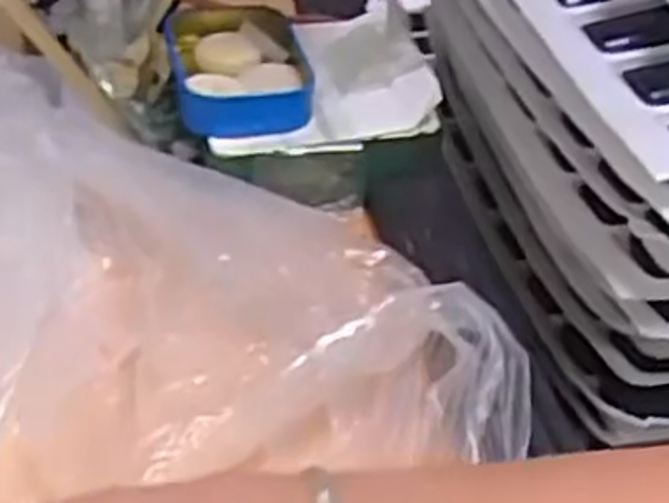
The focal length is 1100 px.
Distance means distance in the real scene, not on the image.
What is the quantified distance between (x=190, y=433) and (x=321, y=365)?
5.7 cm

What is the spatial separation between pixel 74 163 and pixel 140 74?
7.2 cm

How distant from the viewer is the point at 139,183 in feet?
1.672

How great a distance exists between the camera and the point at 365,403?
0.440 metres

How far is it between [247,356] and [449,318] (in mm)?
87

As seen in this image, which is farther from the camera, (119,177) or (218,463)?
(119,177)

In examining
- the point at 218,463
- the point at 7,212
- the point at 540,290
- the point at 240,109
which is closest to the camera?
the point at 218,463

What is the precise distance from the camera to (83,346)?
0.466 metres

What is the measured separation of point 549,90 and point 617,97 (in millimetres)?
59

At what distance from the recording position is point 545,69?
1.673ft

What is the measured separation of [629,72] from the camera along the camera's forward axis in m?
0.477

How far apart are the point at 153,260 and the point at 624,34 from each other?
237mm

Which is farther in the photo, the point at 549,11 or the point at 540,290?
the point at 540,290

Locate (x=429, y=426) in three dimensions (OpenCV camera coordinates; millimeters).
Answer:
(36, 67, 425)

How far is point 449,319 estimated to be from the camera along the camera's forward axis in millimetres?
417

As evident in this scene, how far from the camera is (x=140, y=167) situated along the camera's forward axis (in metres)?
0.514

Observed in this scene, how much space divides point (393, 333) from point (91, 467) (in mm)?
134

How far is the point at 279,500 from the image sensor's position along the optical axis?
0.298m

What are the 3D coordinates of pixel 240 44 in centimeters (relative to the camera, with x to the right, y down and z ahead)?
(-5.1, -11.1, 58.6)

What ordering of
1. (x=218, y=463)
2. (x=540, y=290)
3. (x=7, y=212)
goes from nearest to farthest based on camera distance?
(x=218, y=463) → (x=7, y=212) → (x=540, y=290)

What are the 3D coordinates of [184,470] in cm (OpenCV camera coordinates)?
(-5.6, 8.1, 40.7)

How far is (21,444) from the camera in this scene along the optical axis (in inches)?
16.94

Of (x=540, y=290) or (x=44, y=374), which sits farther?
(x=540, y=290)
